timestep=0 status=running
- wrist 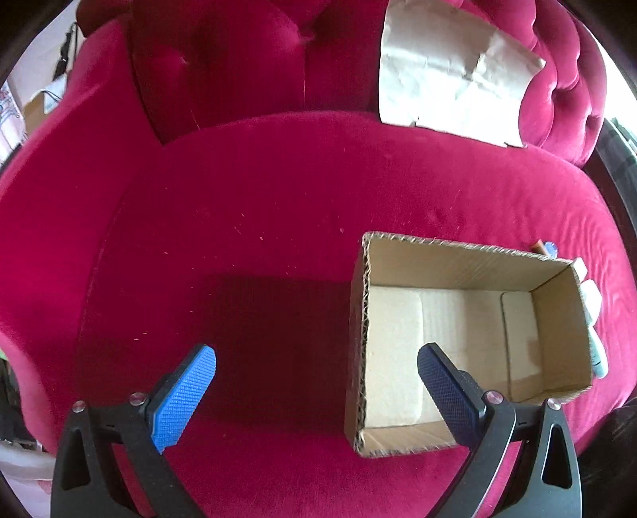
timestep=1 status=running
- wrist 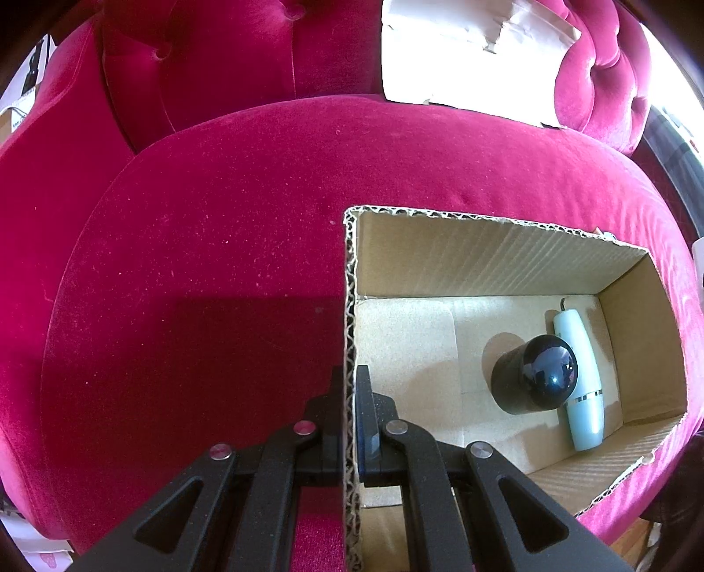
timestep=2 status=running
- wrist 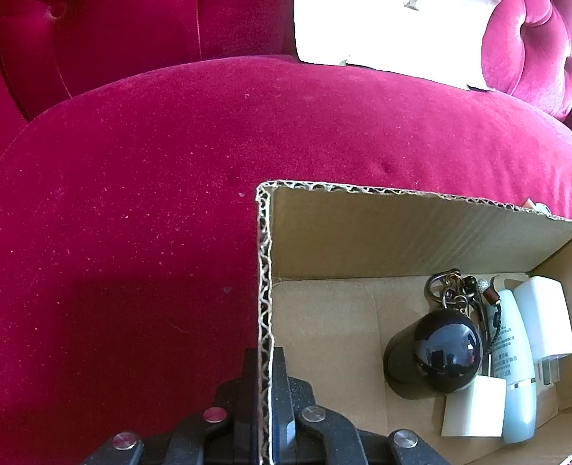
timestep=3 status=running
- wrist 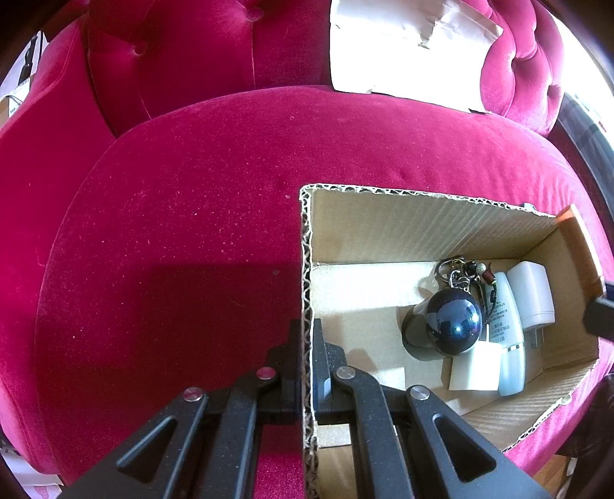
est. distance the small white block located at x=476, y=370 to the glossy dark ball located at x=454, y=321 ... 1.5 in
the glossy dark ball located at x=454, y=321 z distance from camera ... 3.7 in
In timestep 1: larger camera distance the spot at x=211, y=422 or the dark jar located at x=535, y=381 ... the spot at x=211, y=422
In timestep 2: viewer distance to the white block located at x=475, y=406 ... 3.7 in
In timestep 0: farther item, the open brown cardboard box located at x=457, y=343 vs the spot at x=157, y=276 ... the spot at x=157, y=276
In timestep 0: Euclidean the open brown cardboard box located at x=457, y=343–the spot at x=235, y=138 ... 14.1 in
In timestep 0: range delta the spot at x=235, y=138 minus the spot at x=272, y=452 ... 5.8 in
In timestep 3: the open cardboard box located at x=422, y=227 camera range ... 4.4 in
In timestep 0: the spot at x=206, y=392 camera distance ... 6.3 in
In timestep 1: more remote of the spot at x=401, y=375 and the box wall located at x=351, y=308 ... the spot at x=401, y=375
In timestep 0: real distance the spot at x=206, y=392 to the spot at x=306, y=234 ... 6.2 in
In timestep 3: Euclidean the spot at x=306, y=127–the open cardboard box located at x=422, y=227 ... 6.7 in
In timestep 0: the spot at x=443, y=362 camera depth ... 3.4 in
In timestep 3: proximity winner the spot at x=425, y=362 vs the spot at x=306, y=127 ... the spot at x=425, y=362
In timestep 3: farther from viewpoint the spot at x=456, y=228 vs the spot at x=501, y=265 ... the spot at x=501, y=265
